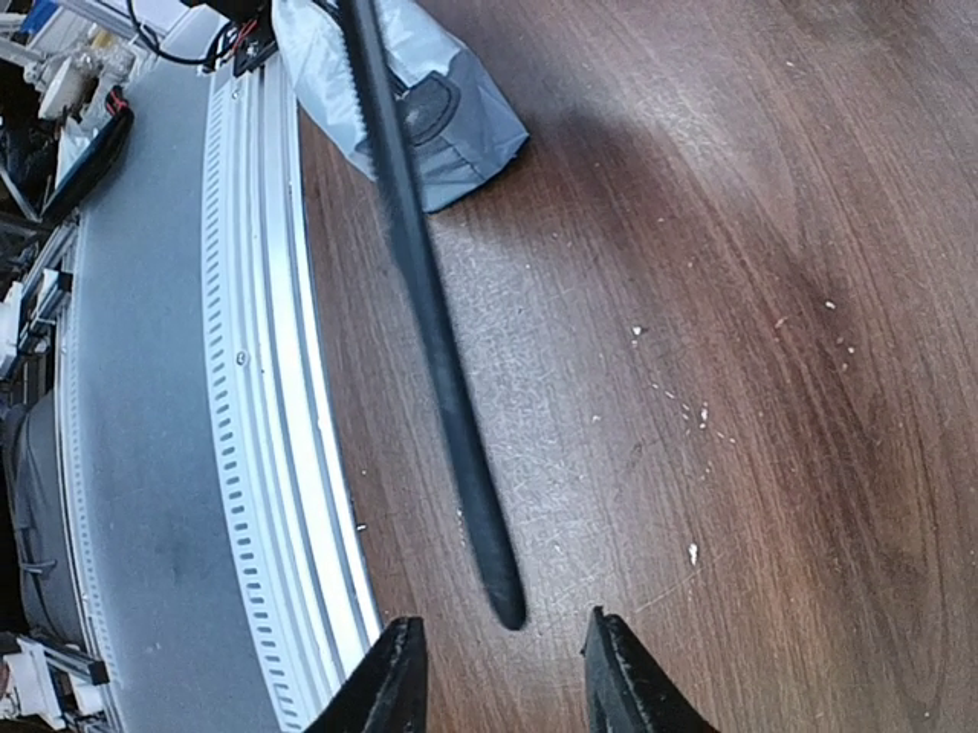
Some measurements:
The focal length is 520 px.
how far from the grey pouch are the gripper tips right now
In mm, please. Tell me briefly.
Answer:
Roughly 211 mm.
